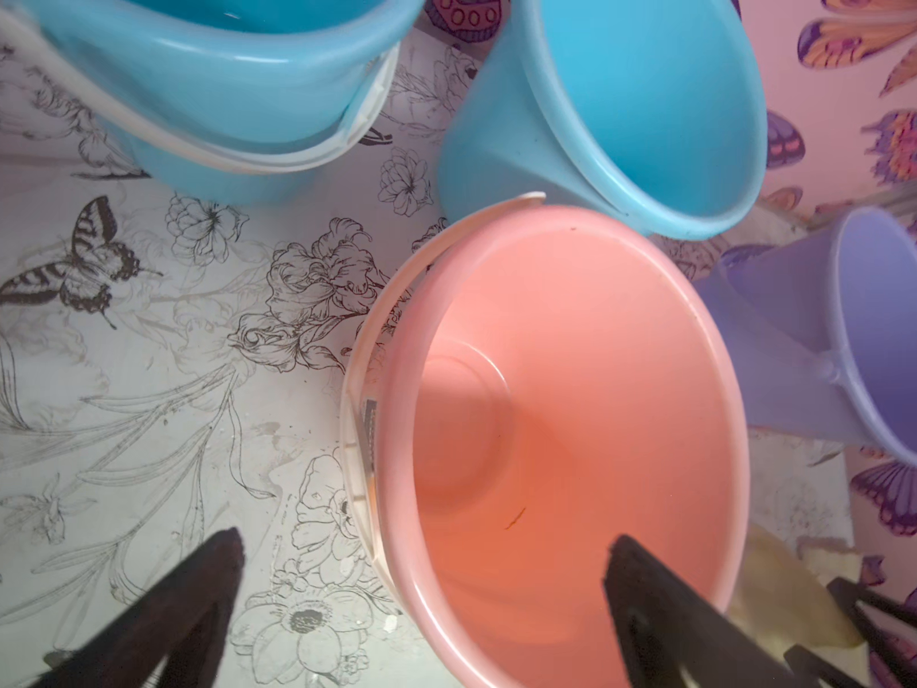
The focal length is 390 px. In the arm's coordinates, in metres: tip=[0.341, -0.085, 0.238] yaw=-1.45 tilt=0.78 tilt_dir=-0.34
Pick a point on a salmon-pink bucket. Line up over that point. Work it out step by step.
Salmon-pink bucket: pixel (544, 419)
Spot straight below the gripper: (368, 512)
Offset right in the image ≈ 0.169 m
Offset up in the image ≈ 0.032 m
Image right, in the arm's axes = (cos(yaw), sin(yaw)) = (cos(-1.45), sin(-1.45)) = (0.121, -0.993)
Image up, in the arm's axes = (-sin(yaw), cos(yaw)) = (0.993, 0.121)
Move = offset right × image right + offset up × image up = 0.169 × (0.121, -0.993) + 0.032 × (0.993, 0.121) = (0.052, -0.164) m
Goal = tip + move = (0.341, -0.085) + (0.052, -0.164) = (0.393, -0.249) m
Length of the move = √(0.052² + (-0.164)²) = 0.172 m
Lined up before the move (within 0.02 m)? 0.172 ≥ 0.02, so no
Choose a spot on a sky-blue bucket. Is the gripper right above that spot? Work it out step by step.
Sky-blue bucket: pixel (613, 108)
Spot straight below the gripper: (368, 512)
Offset right in the image ≈ 0.231 m
Offset up in the image ≈ 0.284 m
Image right, in the arm's axes = (cos(yaw), sin(yaw)) = (cos(-1.45), sin(-1.45)) = (0.121, -0.993)
Image up, in the arm's axes = (-sin(yaw), cos(yaw)) = (0.993, 0.121)
Move = offset right × image right + offset up × image up = 0.231 × (0.121, -0.993) + 0.284 × (0.993, 0.121) = (0.310, -0.195) m
Goal = tip + move = (0.341, -0.085) + (0.310, -0.195) = (0.651, -0.280) m
Length of the move = √(0.310² + (-0.195)²) = 0.366 m
Lined up (within 0.02 m)? 0.366 ≥ 0.02, so no
